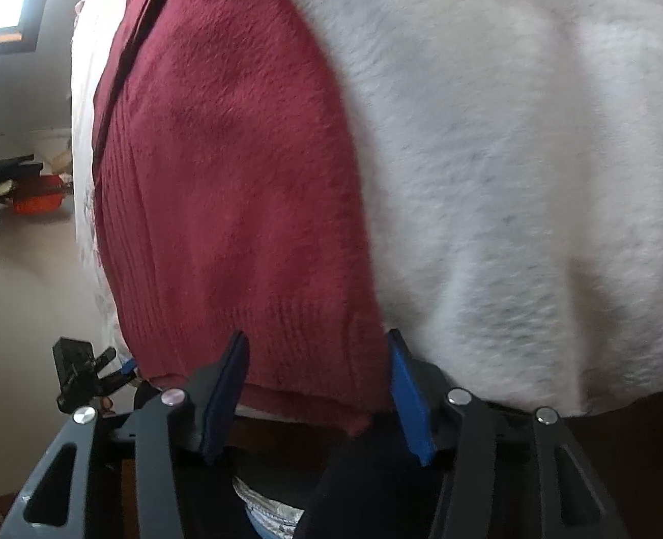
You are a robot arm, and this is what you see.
Prompt: Which is farther away in this picture, the point at x=572, y=154 or the point at x=187, y=193?
[A] the point at x=187, y=193 [B] the point at x=572, y=154
Response: A

Prompt: What depth would a depth sensor at the camera report for the point at x=407, y=198?
[A] 0.118 meters [B] 0.171 meters [C] 0.246 meters
Response: A

Prompt: What depth would a depth sensor at the camera report for the point at x=544, y=387?
[A] 0.089 meters [B] 0.746 meters [C] 0.180 meters [D] 0.367 meters
Response: A

Prompt: Find the depth of the point at x=285, y=233.
[A] 0.082 meters [B] 0.042 meters [C] 0.161 meters
Response: C

Prompt: please estimate depth for the point at x=79, y=179
[A] 0.680 meters [B] 0.312 meters [C] 1.482 meters
Response: A

Prompt: Is the point at x=193, y=446 in excess of 0.2 meters from the lens?
[A] No [B] Yes
Response: A

Prompt: distance the point at x=407, y=198 and the point at x=285, y=233
[A] 0.036 meters [B] 0.070 meters
Response: B

